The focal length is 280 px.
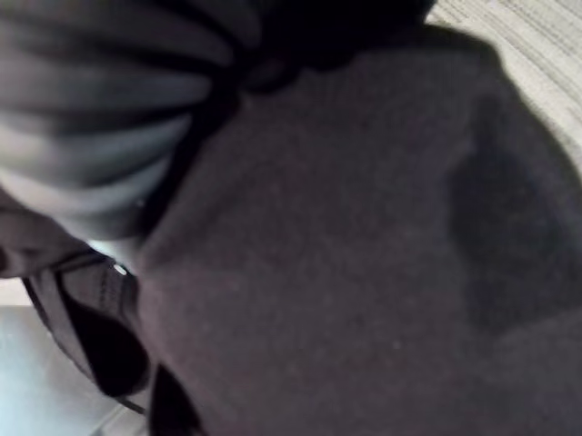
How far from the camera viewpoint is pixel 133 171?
0.07 m

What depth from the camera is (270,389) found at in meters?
0.10

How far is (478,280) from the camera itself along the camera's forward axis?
93 millimetres

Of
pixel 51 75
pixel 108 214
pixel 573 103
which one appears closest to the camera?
pixel 51 75

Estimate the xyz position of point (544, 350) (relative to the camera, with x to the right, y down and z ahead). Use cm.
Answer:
(8.1, 3.6, 8.9)

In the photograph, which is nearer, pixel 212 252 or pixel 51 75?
pixel 51 75

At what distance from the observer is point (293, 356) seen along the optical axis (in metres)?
0.10

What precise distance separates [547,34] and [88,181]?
2.854 ft

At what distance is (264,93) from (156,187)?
1.54 inches

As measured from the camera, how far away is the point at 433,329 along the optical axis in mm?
93

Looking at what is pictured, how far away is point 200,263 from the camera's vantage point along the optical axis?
0.08 m

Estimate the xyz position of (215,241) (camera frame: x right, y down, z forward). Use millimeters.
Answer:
(-21, 2, 88)

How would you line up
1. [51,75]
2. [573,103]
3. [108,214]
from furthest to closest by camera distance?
1. [573,103]
2. [108,214]
3. [51,75]

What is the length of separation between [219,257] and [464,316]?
8.1cm

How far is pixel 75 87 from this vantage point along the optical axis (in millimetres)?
52

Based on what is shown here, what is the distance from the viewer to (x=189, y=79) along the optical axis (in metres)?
0.06

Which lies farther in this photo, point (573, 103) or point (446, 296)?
point (573, 103)

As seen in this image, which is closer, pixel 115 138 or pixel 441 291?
pixel 115 138

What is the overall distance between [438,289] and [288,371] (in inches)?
2.24

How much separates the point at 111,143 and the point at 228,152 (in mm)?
28

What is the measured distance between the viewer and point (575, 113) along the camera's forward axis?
0.53 metres

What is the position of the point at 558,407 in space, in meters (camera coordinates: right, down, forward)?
(0.083, 0.053, 0.085)

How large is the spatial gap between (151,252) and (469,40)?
12.1cm
